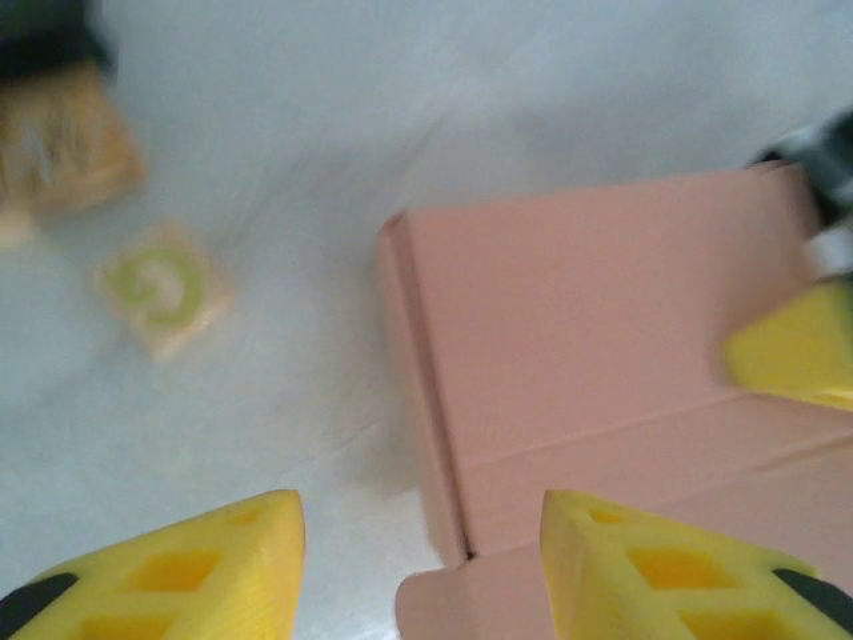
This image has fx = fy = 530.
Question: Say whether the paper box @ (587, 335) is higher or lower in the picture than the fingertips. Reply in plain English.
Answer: The paper box @ (587, 335) is higher in the picture.

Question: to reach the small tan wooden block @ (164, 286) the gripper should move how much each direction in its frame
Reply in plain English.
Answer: 75 mm left, 15 mm up and 73 mm forward from the fingertips.

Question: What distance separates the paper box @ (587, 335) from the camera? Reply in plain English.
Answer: That's 165 mm.

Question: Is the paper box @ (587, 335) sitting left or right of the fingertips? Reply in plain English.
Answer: From what I can see, right.

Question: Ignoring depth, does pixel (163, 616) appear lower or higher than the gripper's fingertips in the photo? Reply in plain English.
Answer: Pixel (163, 616) is lower in the photo.

